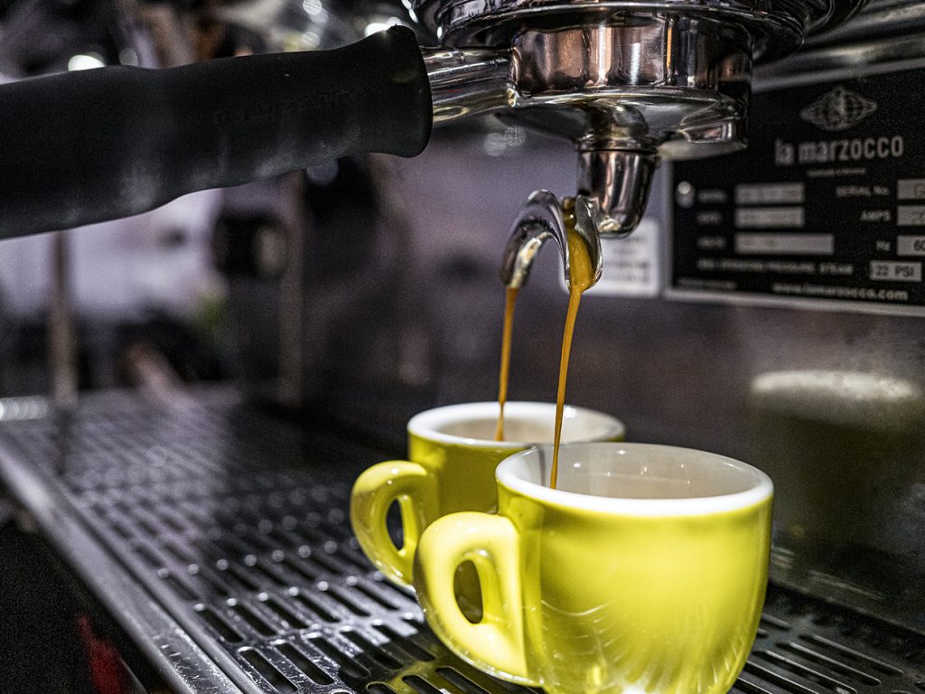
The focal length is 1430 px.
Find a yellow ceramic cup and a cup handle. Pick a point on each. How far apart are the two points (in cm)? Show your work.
Yellow ceramic cup: at (453, 470), depth ≈ 39.9 cm
Cup handle: at (494, 585), depth ≈ 34.5 cm
Offset in the image plane ≈ 2.5 cm
Depth offset = 39.9 - 34.5 = 5.4 cm
Distance = √(offset in the image plane² + depth offset²) = √(2.5² + 5.4²) = 6.0 cm
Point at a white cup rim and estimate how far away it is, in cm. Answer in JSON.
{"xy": [640, 505], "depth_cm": 32.5}
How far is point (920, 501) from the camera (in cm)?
39.3
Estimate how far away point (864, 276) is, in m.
0.402
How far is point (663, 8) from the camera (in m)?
0.331
